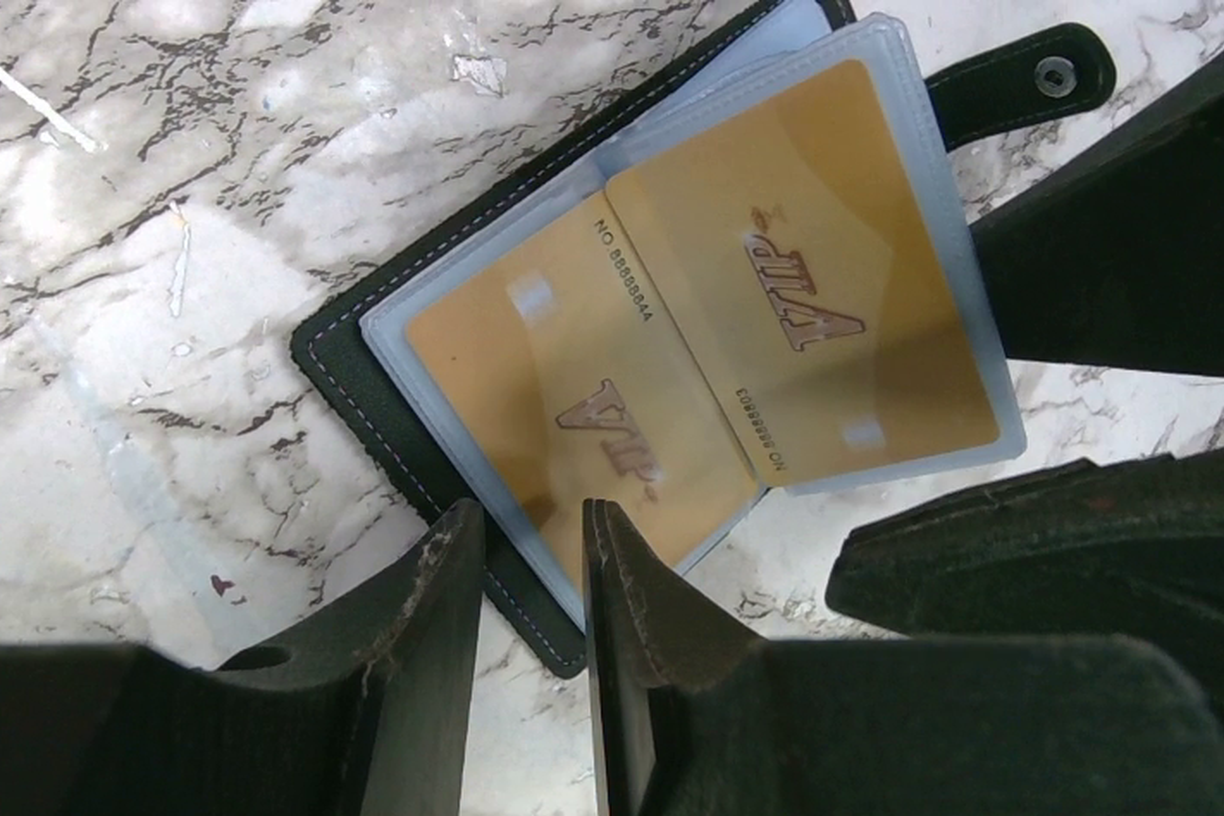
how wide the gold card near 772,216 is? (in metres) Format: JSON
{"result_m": 0.054}

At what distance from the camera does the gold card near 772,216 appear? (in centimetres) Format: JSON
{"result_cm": 14.5}

